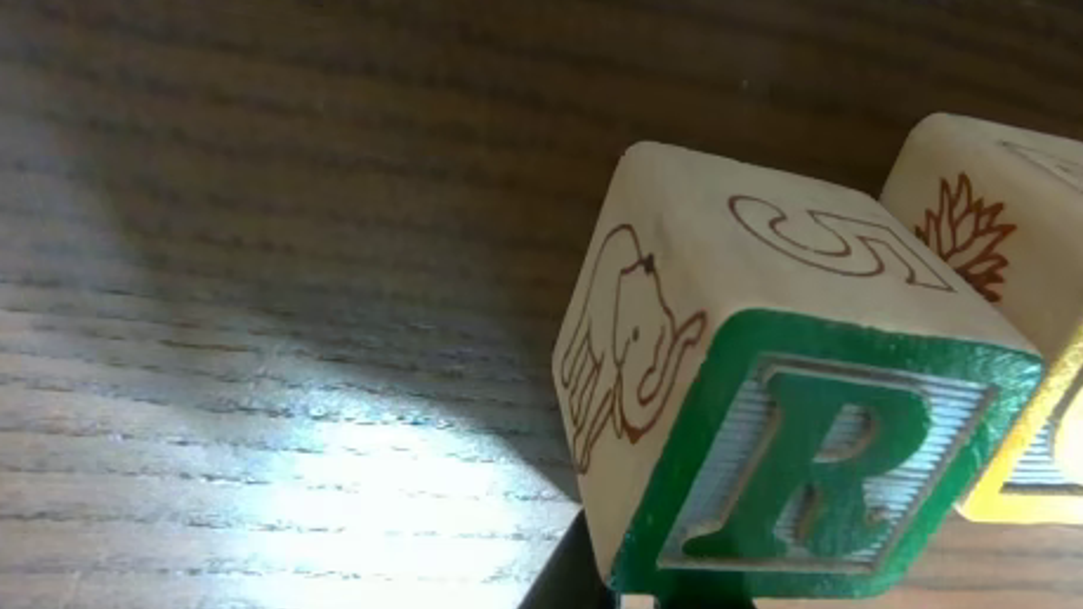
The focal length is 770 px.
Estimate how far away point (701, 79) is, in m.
0.074
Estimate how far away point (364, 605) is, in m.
0.103
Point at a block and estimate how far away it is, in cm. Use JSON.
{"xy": [796, 381], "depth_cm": 5.7}
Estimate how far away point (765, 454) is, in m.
0.060
